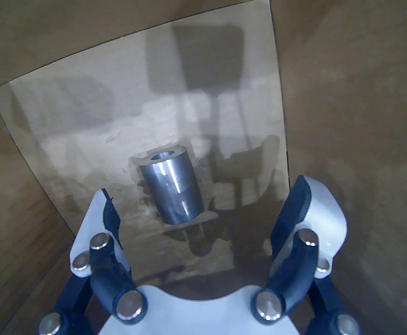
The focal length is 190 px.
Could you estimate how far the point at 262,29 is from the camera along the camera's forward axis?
13.2cm

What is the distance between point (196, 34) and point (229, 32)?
24mm

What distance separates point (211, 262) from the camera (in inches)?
8.08

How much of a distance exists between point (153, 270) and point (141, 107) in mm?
173

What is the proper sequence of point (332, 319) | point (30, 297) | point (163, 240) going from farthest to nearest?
1. point (163, 240)
2. point (30, 297)
3. point (332, 319)

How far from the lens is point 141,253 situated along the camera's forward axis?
197 mm

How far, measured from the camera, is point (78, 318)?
6.7cm

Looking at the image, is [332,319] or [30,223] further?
[30,223]

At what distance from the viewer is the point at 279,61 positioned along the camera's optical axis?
13.9cm

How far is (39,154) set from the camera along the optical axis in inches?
6.22

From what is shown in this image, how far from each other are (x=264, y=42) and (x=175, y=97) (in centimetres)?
8.0

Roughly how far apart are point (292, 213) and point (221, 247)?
13.0 centimetres

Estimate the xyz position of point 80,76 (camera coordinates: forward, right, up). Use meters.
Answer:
(0.139, -0.094, 0.069)

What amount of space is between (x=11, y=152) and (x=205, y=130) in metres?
0.16

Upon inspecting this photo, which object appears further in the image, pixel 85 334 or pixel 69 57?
pixel 69 57

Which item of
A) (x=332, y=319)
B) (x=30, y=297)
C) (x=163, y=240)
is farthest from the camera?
(x=163, y=240)

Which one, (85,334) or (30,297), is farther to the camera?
(30,297)

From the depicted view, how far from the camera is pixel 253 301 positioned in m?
0.06

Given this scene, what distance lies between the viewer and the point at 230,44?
13.5 cm

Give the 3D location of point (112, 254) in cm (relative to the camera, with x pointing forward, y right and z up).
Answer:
(7.5, -3.7, -3.6)

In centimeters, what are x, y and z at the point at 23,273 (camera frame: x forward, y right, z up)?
(12.9, -13.3, -7.8)

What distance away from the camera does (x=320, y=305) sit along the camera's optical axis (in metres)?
0.07

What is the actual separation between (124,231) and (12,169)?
0.353ft
